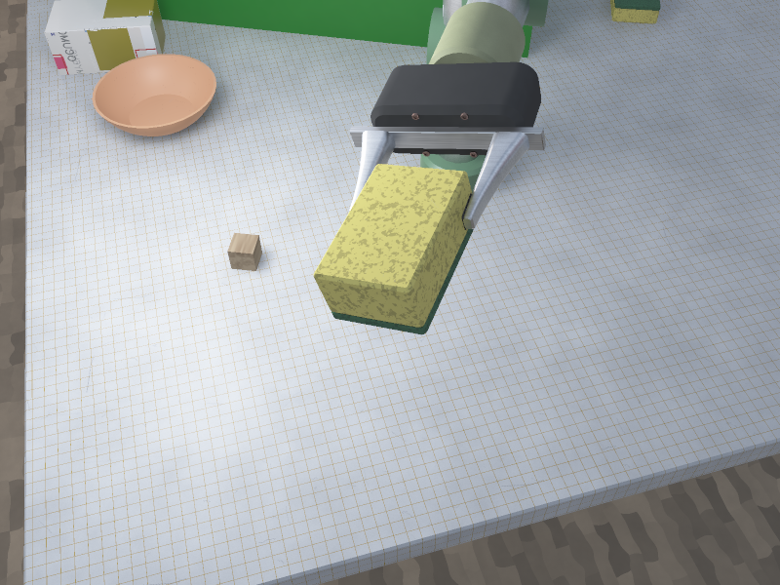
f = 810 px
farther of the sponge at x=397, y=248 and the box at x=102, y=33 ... the box
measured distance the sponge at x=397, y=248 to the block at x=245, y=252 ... 35.0cm
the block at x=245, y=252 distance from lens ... 77.0cm
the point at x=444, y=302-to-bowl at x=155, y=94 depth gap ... 20.2cm
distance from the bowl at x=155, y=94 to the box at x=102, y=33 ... 9.4cm
